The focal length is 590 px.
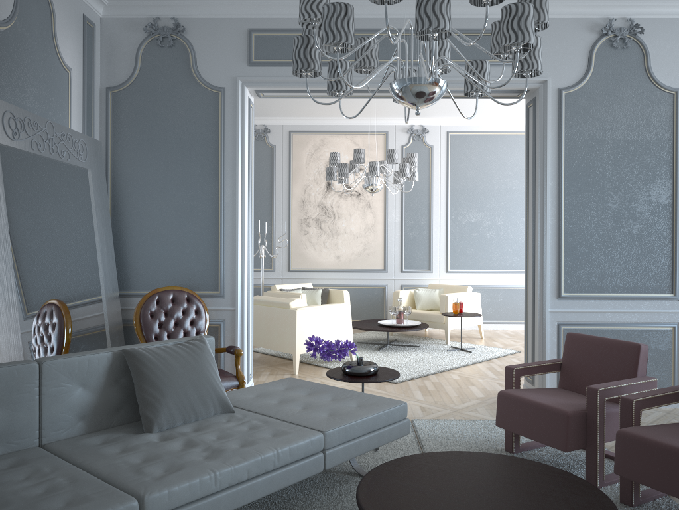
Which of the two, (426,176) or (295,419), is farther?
(426,176)

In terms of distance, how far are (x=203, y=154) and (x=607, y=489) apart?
3.08 m

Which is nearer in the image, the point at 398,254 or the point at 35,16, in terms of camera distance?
the point at 35,16

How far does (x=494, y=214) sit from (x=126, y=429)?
6.15m

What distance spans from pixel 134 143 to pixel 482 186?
16.0 feet

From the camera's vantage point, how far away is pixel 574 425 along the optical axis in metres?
2.66

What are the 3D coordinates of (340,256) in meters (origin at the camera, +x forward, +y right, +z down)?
(7.68, 0.01, 0.16)

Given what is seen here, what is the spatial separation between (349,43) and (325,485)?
191cm

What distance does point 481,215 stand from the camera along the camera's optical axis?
766 centimetres

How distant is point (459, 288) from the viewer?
23.1ft

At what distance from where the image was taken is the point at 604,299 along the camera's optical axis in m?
4.02

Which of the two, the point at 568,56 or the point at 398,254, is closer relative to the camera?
the point at 568,56

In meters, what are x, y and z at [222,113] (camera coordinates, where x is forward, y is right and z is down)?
(4.03, -0.80, -0.90)

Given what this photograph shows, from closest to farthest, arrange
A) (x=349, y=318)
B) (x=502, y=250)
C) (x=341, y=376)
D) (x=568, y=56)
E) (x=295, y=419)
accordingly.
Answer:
(x=295, y=419), (x=341, y=376), (x=568, y=56), (x=349, y=318), (x=502, y=250)

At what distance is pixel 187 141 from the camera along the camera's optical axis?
4.05 metres

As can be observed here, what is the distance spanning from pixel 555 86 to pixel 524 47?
7.17 ft

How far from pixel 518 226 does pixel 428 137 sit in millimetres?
1649

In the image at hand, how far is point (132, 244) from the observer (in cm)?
405

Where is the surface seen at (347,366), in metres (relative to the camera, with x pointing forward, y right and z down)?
(3.22, 0.04, 0.67)

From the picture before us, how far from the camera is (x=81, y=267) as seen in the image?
11.4ft

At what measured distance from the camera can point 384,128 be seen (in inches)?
302

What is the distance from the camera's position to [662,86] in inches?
157

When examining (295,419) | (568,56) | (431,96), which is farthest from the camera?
(568,56)
